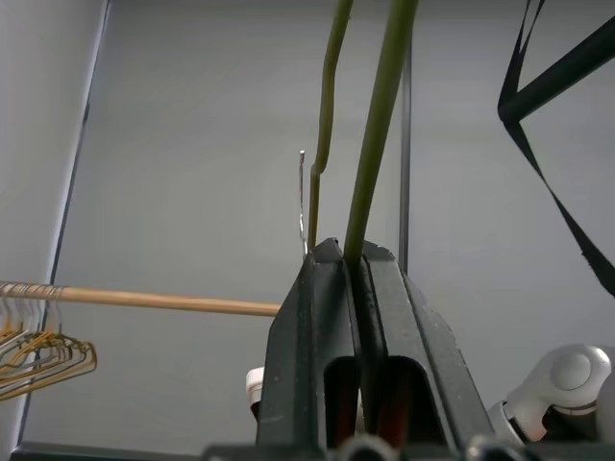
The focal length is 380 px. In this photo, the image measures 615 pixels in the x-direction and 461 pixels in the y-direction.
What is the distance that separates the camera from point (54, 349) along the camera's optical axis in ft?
2.458

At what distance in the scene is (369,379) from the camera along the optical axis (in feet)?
0.218

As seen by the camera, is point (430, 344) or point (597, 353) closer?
point (430, 344)

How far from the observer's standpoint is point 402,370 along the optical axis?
0.064 meters

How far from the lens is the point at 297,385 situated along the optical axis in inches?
2.41

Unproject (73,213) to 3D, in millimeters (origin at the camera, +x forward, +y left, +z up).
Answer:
(1118, 689, 55)

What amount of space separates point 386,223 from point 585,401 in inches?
29.88

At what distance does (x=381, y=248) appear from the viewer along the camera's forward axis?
3.30 inches

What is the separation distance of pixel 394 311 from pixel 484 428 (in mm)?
23

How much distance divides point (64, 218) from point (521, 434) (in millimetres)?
1225

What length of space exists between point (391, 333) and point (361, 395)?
0.52 inches

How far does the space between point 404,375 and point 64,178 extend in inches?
51.28

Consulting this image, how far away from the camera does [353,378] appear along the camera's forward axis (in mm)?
64

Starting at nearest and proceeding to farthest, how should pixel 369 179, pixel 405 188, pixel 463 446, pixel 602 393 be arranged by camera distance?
pixel 463 446, pixel 369 179, pixel 602 393, pixel 405 188

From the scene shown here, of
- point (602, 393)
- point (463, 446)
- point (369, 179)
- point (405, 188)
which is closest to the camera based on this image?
point (463, 446)

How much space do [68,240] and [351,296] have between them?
1.250 m

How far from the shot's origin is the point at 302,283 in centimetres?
7.7

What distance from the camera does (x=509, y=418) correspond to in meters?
0.348

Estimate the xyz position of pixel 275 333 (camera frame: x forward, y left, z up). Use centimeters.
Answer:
(7.0, 0.6, -1.9)

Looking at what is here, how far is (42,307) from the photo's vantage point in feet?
2.406

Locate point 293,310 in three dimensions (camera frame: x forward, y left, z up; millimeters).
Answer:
(73, 2, -15)

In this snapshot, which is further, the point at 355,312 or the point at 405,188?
the point at 405,188
